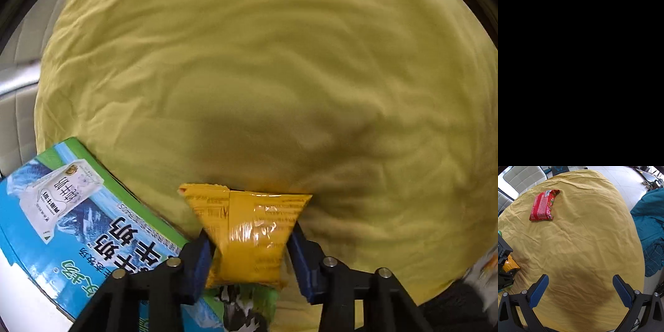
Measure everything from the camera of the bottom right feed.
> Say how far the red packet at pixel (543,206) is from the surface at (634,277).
approximately 30.3 centimetres
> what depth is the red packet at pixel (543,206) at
approximately 16.6 centimetres
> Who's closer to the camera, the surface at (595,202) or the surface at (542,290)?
the surface at (542,290)
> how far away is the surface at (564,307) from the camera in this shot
approximately 18.2 centimetres
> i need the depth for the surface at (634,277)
approximately 16.4 centimetres
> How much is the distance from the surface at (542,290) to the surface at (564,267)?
approximately 9.8 centimetres
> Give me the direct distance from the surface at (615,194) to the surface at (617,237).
approximately 12.9 centimetres
